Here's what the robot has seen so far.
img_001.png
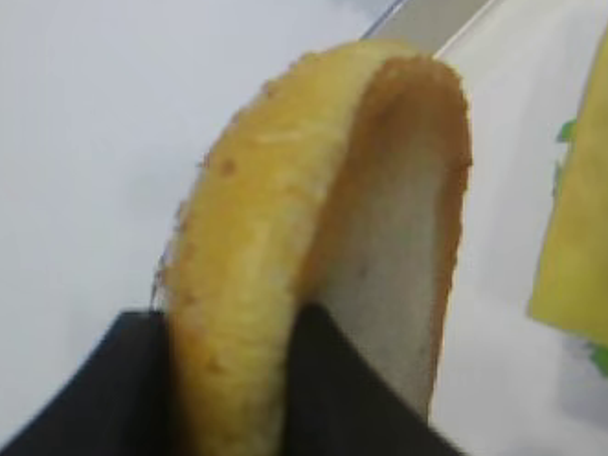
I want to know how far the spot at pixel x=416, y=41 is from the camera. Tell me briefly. Maybe 31.7cm.
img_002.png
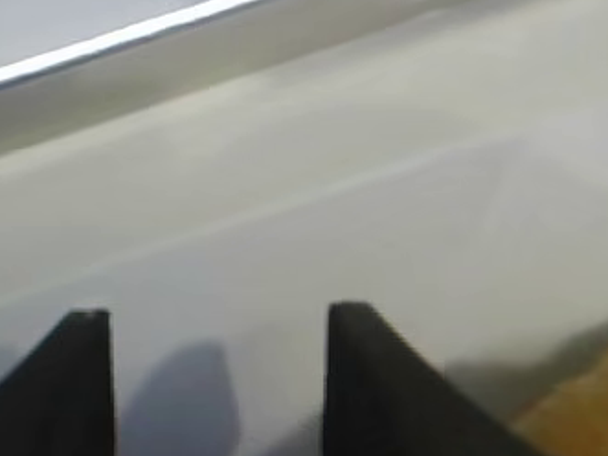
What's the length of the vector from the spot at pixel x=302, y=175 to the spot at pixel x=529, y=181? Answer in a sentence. It's about 4.0cm.
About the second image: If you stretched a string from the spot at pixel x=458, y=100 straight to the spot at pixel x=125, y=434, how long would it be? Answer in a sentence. I'd say 8.2cm.
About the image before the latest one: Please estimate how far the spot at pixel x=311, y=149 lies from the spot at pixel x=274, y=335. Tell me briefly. Close to 2.4cm.
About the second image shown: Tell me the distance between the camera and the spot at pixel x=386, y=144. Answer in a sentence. It's roughly 15.8cm from the lens.
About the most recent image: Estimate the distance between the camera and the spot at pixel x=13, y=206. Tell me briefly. Around 14.7cm.
